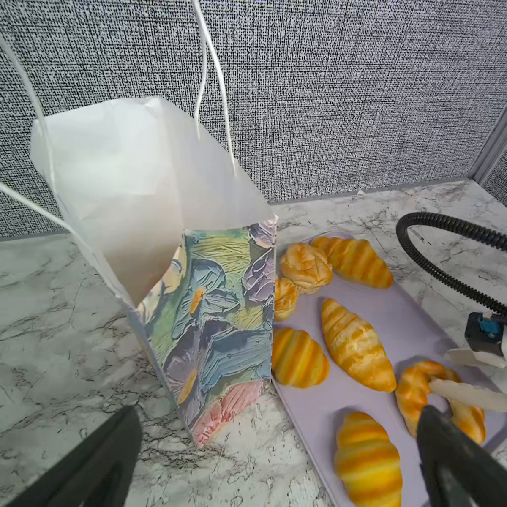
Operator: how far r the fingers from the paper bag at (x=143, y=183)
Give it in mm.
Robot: ~298 millimeters.
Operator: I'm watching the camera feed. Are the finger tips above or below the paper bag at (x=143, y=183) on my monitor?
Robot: Below.
